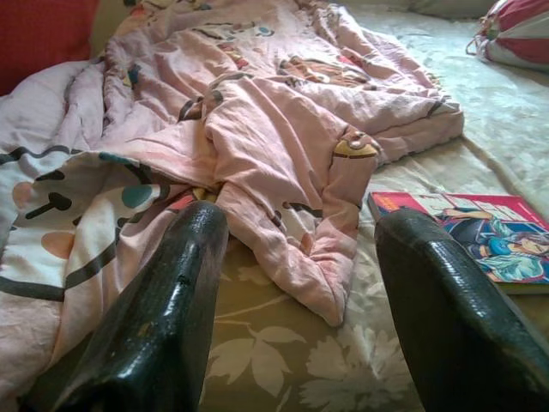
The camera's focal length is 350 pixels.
In this image, the depth of the spot at pixel 5,321 is roughly 9 inches.
In this image, the depth of the spot at pixel 232,139 is roughly 14 inches.
In this image, the depth of the spot at pixel 219,83 is roughly 18 inches.
In this image, the depth of the spot at pixel 287,90 is roughly 18 inches.
In this image, the depth of the spot at pixel 299,15 is roughly 41 inches.
In this image, the depth of the spot at pixel 61,323 is roughly 10 inches.
